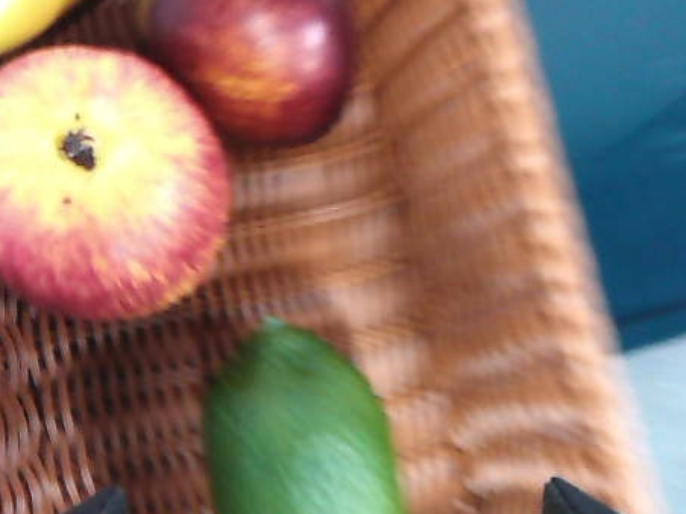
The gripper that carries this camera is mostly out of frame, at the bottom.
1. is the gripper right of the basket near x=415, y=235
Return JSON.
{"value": false}
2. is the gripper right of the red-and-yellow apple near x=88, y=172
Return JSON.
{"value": true}
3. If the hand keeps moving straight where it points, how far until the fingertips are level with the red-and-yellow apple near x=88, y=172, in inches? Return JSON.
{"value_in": 2.5}
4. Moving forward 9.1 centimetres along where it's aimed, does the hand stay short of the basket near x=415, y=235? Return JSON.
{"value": true}
